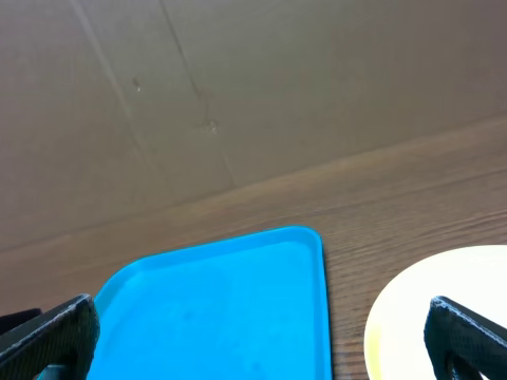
Straight-line distance, gripper fingertips to the blue plate at (x=212, y=309)?
[a] 58cm
[b] 29cm
[c] 15cm
[d] 116cm
b
